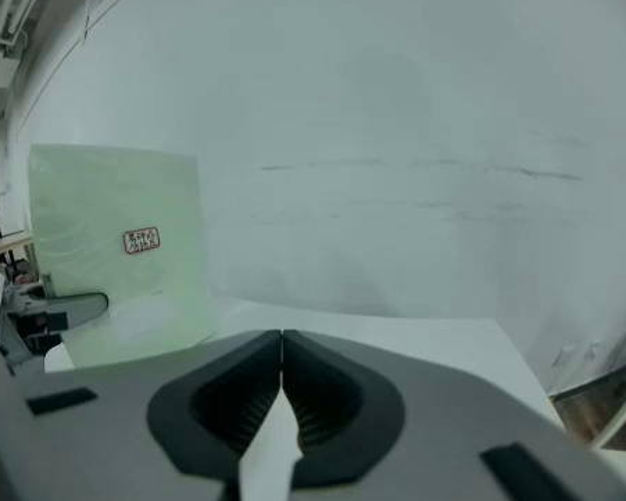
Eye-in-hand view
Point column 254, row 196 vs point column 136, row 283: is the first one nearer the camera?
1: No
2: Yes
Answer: 1
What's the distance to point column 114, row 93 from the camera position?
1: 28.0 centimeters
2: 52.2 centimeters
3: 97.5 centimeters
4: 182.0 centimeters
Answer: 2
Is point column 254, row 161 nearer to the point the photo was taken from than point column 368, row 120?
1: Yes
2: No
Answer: 2
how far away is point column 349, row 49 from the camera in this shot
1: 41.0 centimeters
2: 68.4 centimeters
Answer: 1
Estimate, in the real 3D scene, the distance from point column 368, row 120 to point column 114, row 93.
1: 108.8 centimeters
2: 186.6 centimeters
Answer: 1
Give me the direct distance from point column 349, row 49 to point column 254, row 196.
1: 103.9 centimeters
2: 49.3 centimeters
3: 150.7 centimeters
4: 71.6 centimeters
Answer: 2
